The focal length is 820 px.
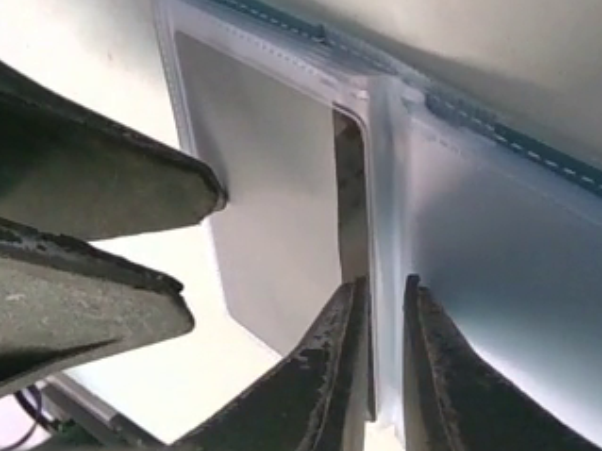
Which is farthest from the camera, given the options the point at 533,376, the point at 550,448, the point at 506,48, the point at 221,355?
the point at 221,355

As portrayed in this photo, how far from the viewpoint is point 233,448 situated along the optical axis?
0.078 meters

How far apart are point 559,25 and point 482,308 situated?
55mm

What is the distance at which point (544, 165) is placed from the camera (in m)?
0.120

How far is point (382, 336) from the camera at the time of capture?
167 millimetres

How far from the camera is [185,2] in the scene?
17.3 centimetres

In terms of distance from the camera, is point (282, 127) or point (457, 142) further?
point (282, 127)

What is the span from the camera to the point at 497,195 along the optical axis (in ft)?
0.413

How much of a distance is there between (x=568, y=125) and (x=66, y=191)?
118 mm

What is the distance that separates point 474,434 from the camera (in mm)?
78

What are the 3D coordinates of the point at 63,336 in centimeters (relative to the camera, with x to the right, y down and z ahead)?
(-4.6, 2.2, 16.7)

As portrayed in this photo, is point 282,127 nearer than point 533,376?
No

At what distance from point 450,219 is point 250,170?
0.189 feet

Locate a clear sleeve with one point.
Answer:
[567,283]

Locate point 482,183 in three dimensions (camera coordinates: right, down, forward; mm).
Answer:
(29, -7, 128)

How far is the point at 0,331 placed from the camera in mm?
166

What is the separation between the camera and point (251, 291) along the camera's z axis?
0.209 metres
